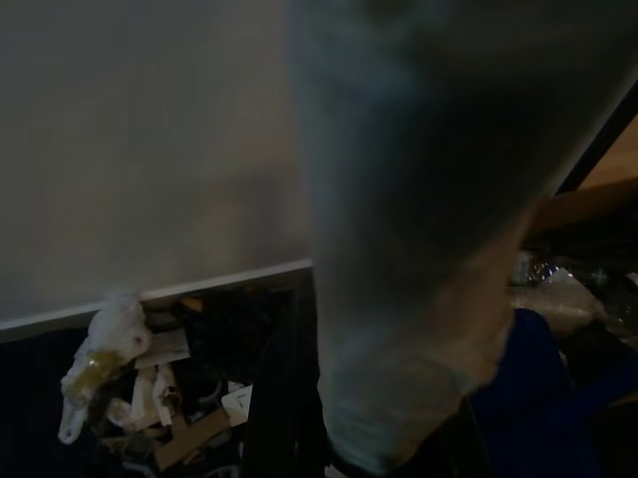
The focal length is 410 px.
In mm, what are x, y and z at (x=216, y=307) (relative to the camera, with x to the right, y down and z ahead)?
(-183, 119, 704)

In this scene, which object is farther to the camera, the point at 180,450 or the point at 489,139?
the point at 180,450

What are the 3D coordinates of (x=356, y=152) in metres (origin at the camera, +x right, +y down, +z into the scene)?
(0.004, -0.009, 0.045)

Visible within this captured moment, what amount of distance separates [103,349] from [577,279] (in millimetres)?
788

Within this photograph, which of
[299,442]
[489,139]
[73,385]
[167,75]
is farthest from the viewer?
[73,385]

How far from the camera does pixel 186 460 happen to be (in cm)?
66.7

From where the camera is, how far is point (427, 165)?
0.141ft

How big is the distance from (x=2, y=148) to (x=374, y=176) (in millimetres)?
466

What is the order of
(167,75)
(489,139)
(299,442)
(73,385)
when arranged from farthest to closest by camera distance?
(73,385), (167,75), (299,442), (489,139)

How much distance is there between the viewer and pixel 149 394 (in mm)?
670

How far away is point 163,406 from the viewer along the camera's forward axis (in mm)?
670

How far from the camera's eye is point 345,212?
49mm

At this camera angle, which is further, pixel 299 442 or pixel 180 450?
pixel 180 450

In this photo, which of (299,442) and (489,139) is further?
(299,442)

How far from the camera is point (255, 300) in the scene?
27.73 inches

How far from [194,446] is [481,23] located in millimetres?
758

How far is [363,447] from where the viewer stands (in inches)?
2.51

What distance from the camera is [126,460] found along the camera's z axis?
0.668 meters

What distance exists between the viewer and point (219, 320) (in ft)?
2.296

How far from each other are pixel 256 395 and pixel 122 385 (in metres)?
0.728

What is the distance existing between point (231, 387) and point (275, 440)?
2.299 ft

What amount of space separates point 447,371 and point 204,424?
2.363ft

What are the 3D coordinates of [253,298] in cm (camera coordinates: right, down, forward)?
(-11.9, 10.3, 70.6)
